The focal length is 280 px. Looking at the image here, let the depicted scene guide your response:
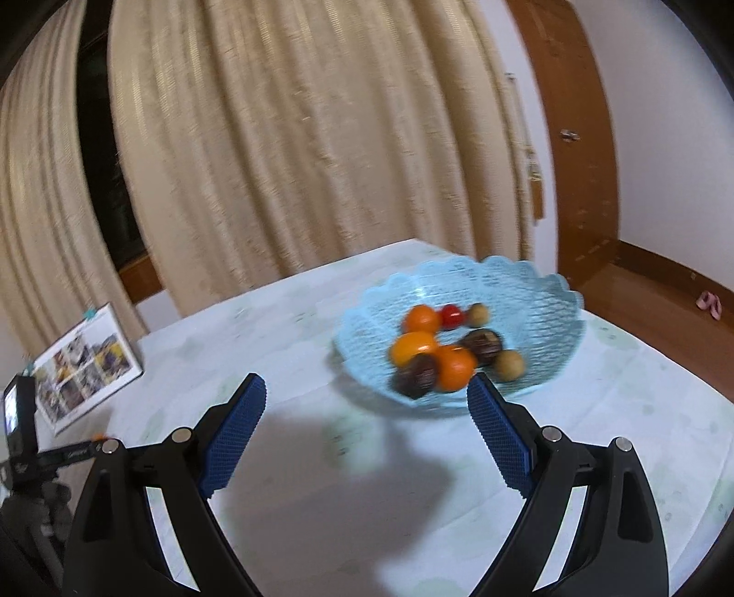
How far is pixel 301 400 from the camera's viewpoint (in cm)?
25.8

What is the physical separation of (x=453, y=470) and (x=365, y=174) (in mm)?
771

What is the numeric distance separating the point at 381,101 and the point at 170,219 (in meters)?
0.651

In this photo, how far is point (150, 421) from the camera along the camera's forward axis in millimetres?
265

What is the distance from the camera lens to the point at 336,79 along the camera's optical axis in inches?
24.20

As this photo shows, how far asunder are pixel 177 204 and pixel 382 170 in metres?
0.582

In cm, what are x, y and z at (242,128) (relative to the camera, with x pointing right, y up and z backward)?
(-27.2, 38.9, -50.8)

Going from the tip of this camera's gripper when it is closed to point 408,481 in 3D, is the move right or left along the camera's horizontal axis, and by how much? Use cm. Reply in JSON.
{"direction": "right", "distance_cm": 2.9}

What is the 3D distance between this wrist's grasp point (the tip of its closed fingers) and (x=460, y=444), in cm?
10.5

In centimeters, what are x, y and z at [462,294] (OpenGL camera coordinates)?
(11.4, 0.8, -31.0)

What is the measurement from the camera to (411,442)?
18.9 cm

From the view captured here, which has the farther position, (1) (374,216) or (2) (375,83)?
(1) (374,216)

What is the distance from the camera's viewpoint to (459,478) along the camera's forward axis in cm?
15.1

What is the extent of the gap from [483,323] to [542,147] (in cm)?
124.3

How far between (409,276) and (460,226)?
0.598m

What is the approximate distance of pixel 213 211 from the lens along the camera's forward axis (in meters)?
0.556

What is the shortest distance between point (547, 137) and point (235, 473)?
156.3cm

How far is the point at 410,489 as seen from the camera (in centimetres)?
15.5

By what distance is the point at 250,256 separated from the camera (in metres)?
0.742

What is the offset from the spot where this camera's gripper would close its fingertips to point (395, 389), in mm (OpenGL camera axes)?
(21, -24, -56)

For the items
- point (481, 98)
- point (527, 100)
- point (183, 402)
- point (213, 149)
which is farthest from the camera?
point (527, 100)

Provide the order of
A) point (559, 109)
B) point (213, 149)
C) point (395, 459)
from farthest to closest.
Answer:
point (559, 109) > point (213, 149) > point (395, 459)

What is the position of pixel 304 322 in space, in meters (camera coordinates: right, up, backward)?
(-0.083, -0.030, -0.394)

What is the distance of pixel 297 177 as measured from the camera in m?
0.701

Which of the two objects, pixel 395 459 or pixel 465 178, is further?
pixel 465 178

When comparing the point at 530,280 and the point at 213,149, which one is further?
the point at 213,149

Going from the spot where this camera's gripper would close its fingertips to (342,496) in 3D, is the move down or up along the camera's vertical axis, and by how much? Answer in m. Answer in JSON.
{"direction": "down", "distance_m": 0.098}
